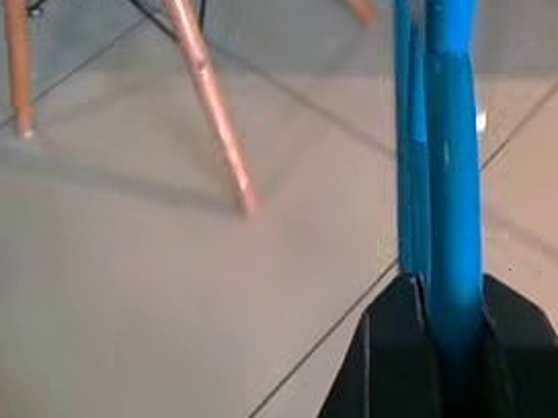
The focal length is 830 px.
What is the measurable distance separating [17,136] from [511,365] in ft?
3.55

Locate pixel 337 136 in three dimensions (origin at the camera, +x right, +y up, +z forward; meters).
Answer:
(0.072, 0.089, 1.003)

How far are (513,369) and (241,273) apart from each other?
0.85 meters

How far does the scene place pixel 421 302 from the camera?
84 millimetres

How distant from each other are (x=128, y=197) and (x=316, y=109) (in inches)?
9.84

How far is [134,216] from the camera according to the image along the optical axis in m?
0.99

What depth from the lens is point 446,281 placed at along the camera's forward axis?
79 millimetres

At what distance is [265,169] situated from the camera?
99.6cm

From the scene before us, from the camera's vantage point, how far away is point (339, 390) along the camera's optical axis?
3.07 inches

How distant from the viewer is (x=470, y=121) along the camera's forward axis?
0.270ft

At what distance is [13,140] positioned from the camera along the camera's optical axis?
1.09 metres

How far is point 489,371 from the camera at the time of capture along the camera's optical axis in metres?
0.08

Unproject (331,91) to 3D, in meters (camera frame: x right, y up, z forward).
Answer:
(0.067, 0.149, 1.042)

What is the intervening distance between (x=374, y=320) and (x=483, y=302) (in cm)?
1.1

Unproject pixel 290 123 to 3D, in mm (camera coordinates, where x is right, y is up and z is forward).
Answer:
(16, 106, 1027)

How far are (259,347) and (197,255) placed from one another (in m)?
0.14

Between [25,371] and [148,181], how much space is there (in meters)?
0.26

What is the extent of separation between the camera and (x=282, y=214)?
0.96 metres
